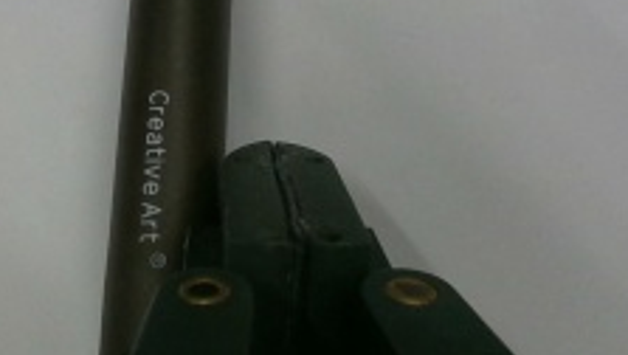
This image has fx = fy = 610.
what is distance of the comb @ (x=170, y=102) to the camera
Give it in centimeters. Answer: I'd say 8.6cm.
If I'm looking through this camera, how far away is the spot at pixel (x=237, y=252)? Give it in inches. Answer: 2.7in.
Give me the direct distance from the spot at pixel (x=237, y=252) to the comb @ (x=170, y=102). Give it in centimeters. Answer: About 2.8cm apart.
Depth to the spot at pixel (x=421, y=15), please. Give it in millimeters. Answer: The camera is 127mm from the spot at pixel (x=421, y=15).
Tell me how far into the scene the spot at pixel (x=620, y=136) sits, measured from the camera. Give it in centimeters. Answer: About 12.8cm.
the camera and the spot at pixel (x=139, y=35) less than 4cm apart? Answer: No
